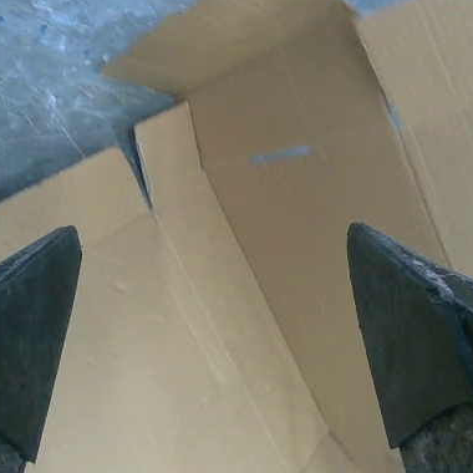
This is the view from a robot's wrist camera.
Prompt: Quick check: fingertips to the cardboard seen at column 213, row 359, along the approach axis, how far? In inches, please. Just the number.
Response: 1.7

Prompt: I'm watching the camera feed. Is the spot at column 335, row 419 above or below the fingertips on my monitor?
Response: below

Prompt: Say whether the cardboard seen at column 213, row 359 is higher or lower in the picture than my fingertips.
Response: lower

